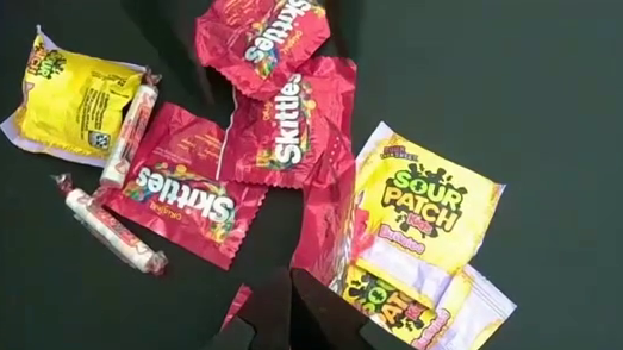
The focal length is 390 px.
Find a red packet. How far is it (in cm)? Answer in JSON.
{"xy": [260, 36], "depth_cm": 22.8}
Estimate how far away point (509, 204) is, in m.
0.203
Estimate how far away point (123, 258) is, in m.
0.213
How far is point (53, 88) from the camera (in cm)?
22.4
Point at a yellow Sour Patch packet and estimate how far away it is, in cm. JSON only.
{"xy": [427, 201], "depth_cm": 19.6}
